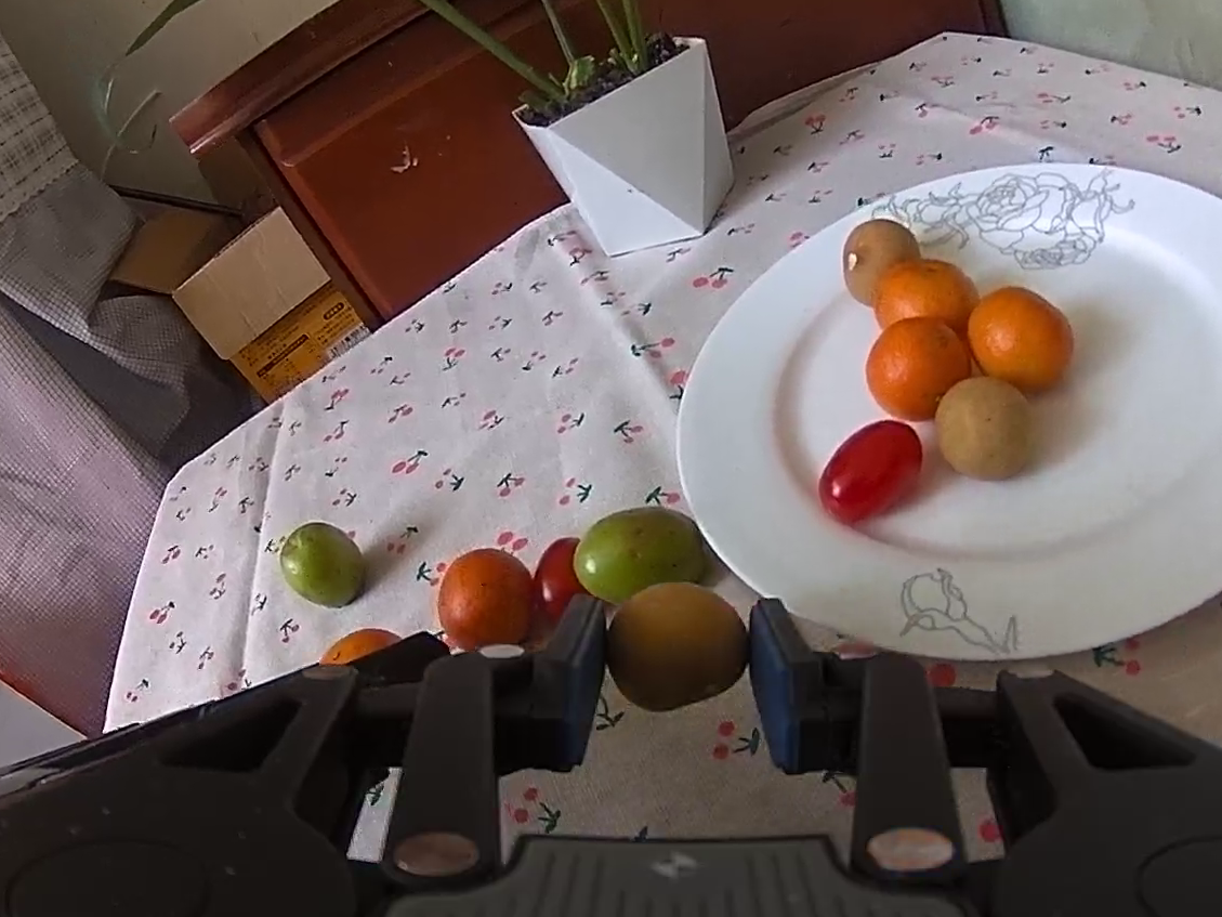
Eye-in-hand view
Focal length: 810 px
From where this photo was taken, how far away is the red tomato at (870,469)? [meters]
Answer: 0.201
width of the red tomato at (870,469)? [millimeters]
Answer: 31
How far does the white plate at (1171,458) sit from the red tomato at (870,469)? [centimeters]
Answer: 8.0
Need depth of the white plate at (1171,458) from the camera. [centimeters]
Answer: 17.7
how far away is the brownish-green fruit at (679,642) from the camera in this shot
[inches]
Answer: 5.2
